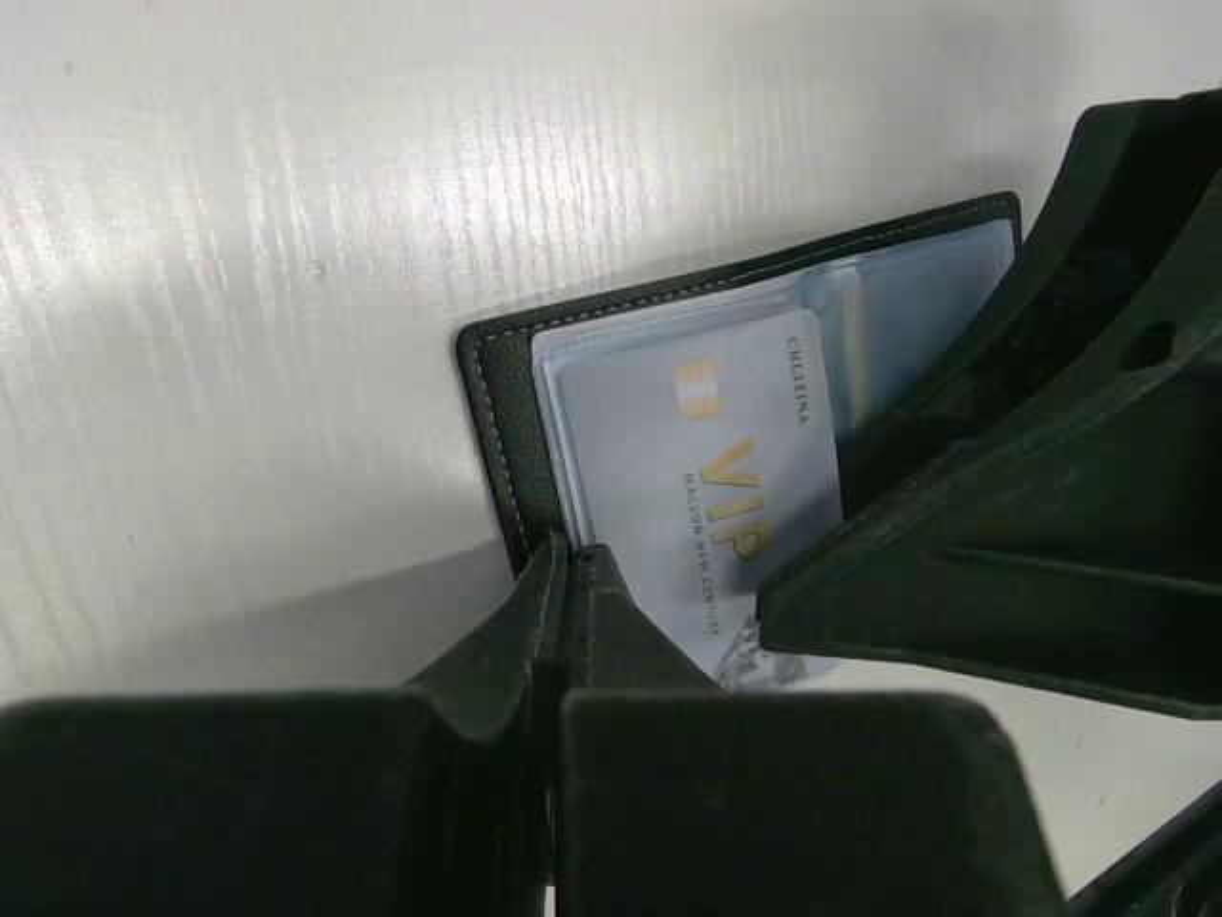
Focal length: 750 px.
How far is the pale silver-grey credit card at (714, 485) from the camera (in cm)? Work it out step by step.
Physical size ≈ 6.2 cm
Endpoints: (680, 339), (746, 620)
Size in pixels = √((746 − 680)² + (620 − 339)²) = 289 px
Distance from the camera = focal length × physical size ÷ size in pixels = 750 × 6.2 ÷ 289 = 16.1 cm
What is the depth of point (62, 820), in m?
0.030
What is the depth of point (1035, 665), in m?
0.136
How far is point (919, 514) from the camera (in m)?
0.133
